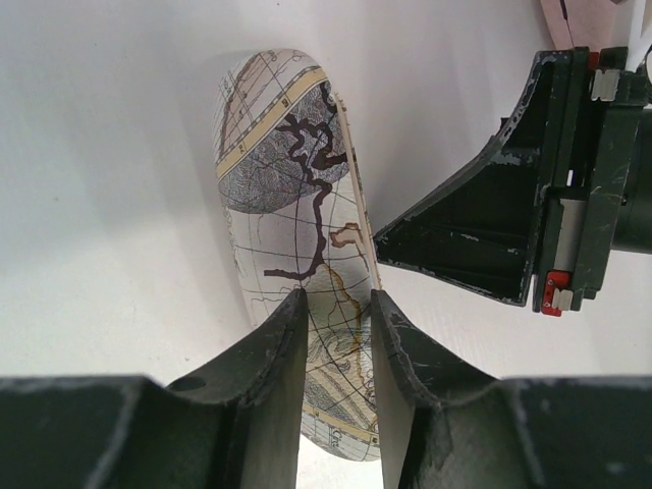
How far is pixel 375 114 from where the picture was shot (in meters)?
0.23

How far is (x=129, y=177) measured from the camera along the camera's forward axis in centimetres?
19.3

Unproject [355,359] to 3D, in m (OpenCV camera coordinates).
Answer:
(0.010, 0.038, 0.147)

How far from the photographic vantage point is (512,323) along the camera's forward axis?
280 mm

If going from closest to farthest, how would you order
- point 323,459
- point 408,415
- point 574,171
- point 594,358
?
point 408,415 < point 574,171 < point 323,459 < point 594,358

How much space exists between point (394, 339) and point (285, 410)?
0.090ft

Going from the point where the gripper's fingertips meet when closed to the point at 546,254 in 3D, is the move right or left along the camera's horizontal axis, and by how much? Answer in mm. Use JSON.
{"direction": "right", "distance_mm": 80}

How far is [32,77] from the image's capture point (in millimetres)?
177

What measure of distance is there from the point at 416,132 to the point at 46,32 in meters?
0.17

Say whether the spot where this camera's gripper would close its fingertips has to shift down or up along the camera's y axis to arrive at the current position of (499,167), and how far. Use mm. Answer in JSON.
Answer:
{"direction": "up", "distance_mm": 49}

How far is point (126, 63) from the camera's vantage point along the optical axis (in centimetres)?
18.8

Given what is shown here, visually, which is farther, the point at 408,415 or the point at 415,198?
the point at 415,198

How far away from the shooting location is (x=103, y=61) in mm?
185

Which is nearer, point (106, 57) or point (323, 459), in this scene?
point (106, 57)

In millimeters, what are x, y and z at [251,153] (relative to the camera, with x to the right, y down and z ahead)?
(-24, -29, 144)

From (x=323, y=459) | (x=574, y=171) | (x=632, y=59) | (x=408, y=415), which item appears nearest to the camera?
(x=408, y=415)

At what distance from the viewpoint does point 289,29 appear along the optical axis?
8.32 inches

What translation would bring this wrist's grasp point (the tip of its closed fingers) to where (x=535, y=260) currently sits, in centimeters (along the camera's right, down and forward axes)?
(7.8, -1.2, 2.1)

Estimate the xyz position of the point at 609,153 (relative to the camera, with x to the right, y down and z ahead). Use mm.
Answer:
(93, -30, 140)

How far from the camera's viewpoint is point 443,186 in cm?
19.2

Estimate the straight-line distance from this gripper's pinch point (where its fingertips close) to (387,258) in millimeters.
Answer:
74

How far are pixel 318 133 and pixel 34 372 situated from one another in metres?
0.15

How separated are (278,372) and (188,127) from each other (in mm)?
150

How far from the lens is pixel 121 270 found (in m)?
0.20

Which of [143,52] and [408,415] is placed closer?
[408,415]

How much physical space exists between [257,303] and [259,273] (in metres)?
0.01

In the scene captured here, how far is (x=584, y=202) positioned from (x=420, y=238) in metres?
0.07
